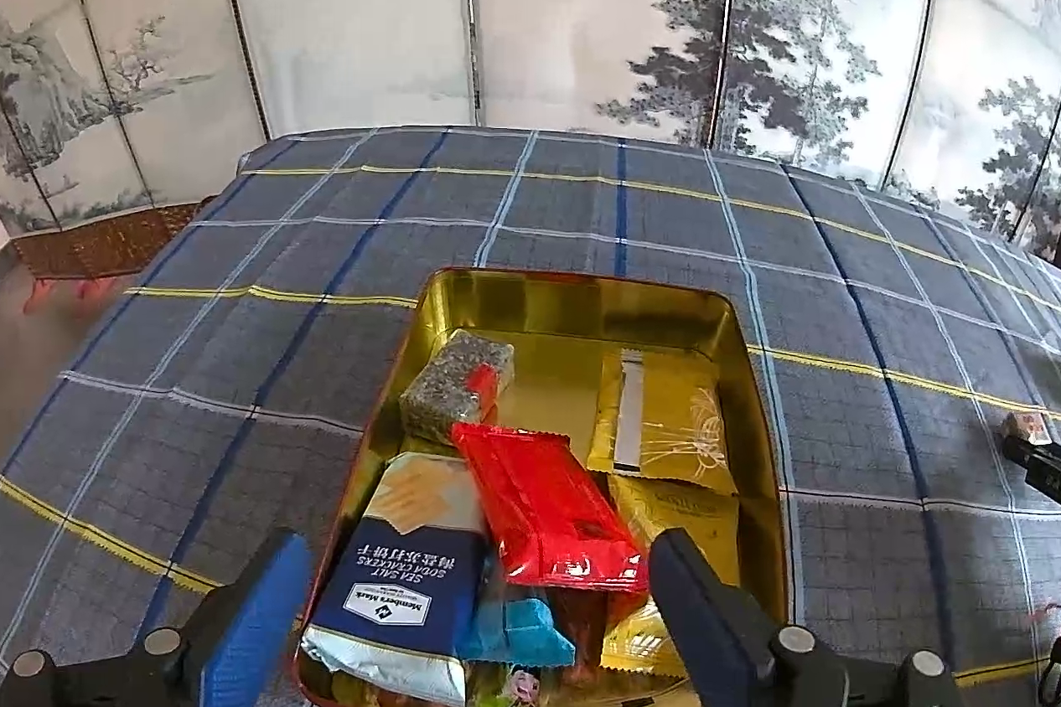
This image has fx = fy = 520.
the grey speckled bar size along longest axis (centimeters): 6.7
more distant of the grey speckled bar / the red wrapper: grey speckled bar
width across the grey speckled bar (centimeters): 4.2
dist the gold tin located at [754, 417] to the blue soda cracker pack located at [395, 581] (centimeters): 17.6
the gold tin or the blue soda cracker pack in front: blue soda cracker pack
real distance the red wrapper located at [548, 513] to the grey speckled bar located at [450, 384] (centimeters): 9.7
